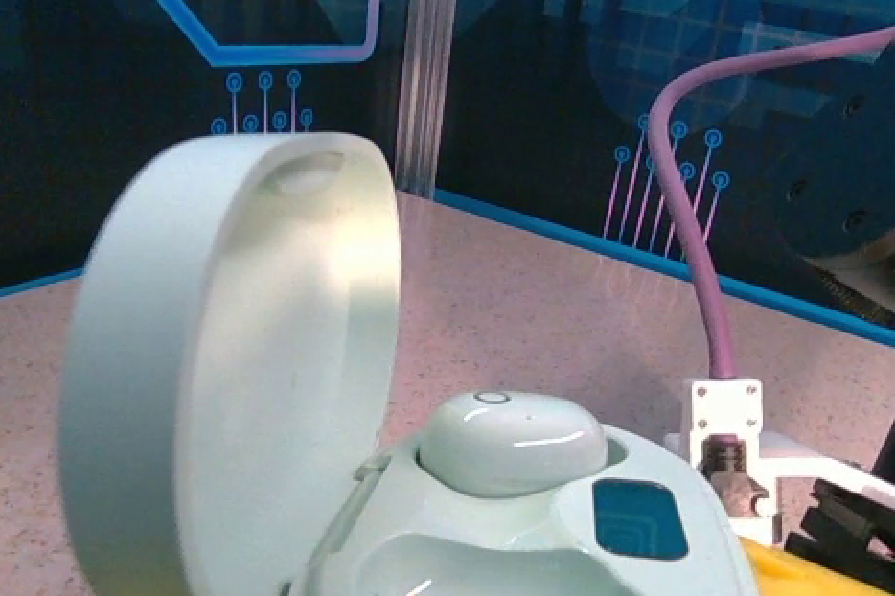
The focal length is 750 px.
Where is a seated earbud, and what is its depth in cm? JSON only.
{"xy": [491, 445], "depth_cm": 7.9}
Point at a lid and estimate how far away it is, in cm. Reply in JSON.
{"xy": [227, 365], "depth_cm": 6.3}
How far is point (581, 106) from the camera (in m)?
0.813
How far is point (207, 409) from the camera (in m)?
0.059
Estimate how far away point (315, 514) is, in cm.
7.3
